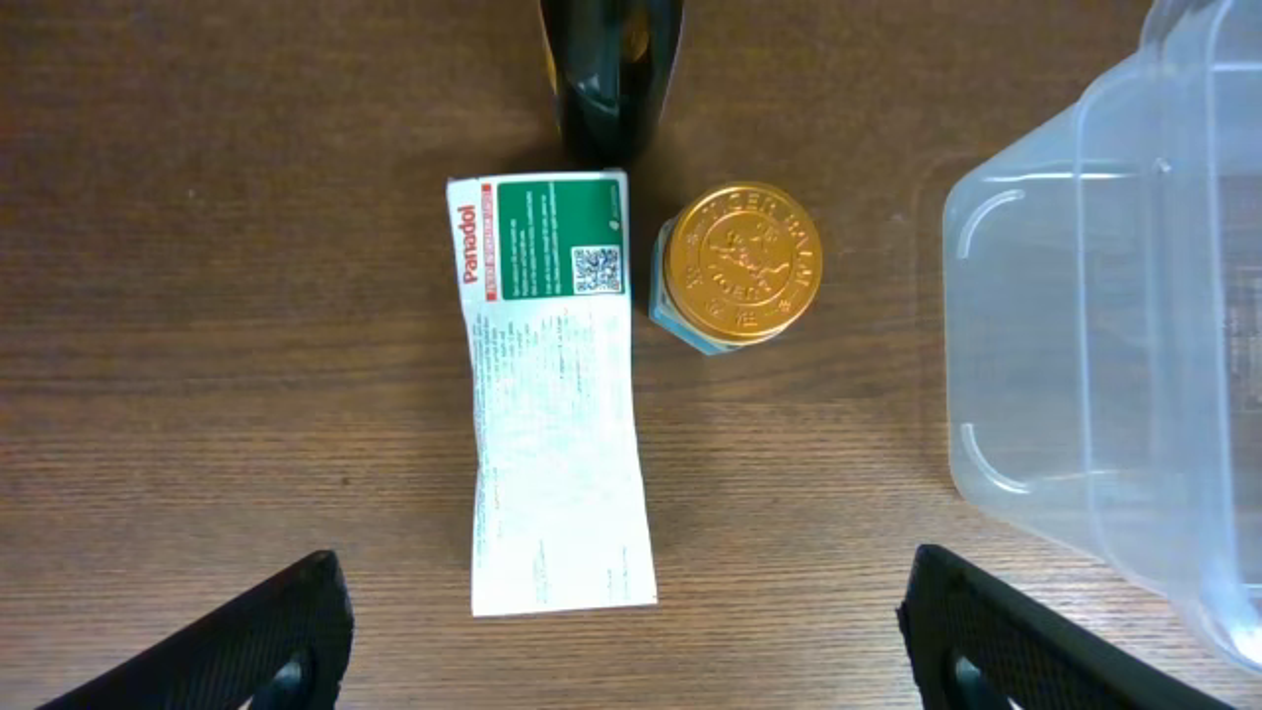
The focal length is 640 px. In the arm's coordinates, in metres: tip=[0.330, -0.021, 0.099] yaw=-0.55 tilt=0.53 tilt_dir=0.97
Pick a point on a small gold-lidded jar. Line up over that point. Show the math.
Small gold-lidded jar: pixel (738, 259)
Spot straight below the gripper: (618, 502)
Gap right in the image ≈ 0.027 m
Gap up in the image ≈ 0.063 m
Image right, in the arm's axes = (cos(yaw), sin(yaw)) = (cos(-0.55), sin(-0.55)) = (0.853, -0.523)
Image up, in the arm's axes = (-sin(yaw), cos(yaw)) = (0.523, 0.853)
Move = gap right × image right + gap up × image up = 0.027 × (0.853, -0.523) + 0.063 × (0.523, 0.853) = (0.056, 0.040) m
Goal = tip + move = (0.330, -0.021) + (0.056, 0.040) = (0.386, 0.019) m
Distance to move = √(0.056² + 0.040²) = 0.069 m
Lined up to begin with (within 0.02 m)? 0.069 ≥ 0.02, so no
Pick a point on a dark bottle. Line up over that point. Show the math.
Dark bottle: pixel (612, 38)
Spot straight below the gripper: (618, 502)
Gap right in the image ≈ -0.004 m
Gap up in the image ≈ 0.106 m
Image right, in the arm's axes = (cos(yaw), sin(yaw)) = (cos(-0.55), sin(-0.55)) = (0.853, -0.523)
Image up, in the arm's axes = (-sin(yaw), cos(yaw)) = (0.523, 0.853)
Move = gap right × image right + gap up × image up = -0.004 × (0.853, -0.523) + 0.106 × (0.523, 0.853) = (0.052, 0.093) m
Goal = tip + move = (0.330, -0.021) + (0.052, 0.093) = (0.382, 0.072) m
Distance to move = √(0.052² + 0.093²) = 0.107 m
Lined up to begin with (within 0.02 m)? 0.107 ≥ 0.02, so no
